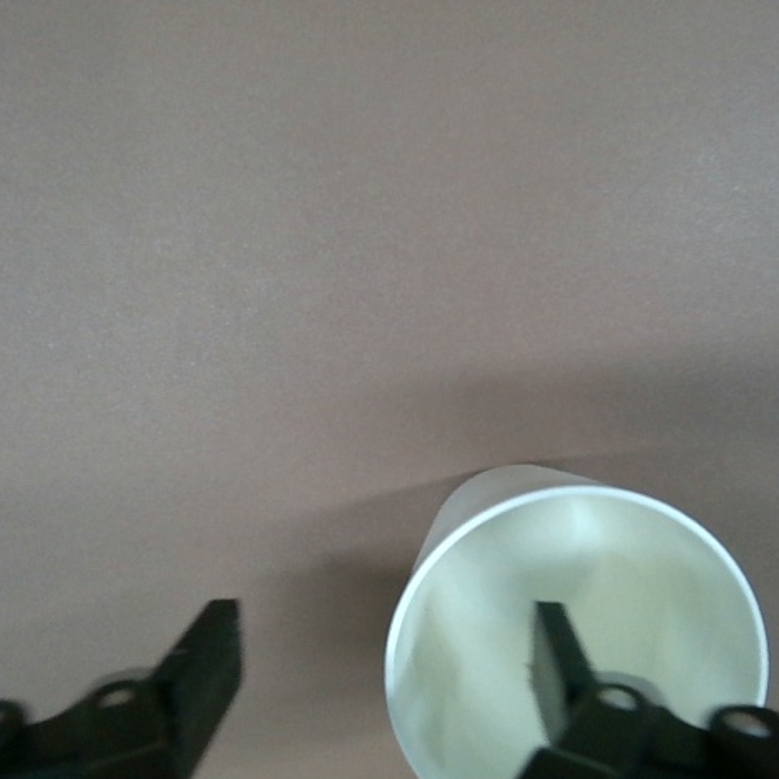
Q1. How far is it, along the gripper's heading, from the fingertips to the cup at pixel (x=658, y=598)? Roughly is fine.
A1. 3 centimeters

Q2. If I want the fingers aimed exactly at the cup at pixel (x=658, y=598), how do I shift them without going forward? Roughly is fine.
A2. Right: 8 centimeters and up: 0 centimeters

